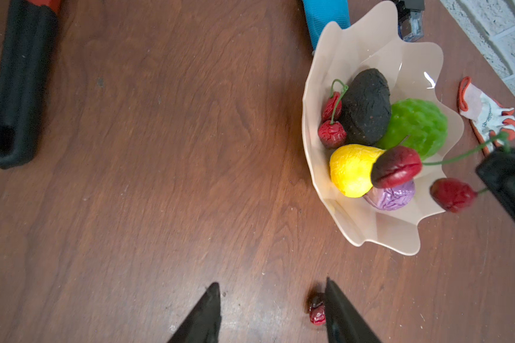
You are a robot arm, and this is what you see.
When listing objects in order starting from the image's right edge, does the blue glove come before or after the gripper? before
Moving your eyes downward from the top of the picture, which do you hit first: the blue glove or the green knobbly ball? the blue glove
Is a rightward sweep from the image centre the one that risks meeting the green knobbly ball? yes
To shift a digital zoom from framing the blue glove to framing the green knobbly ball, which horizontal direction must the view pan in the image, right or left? right
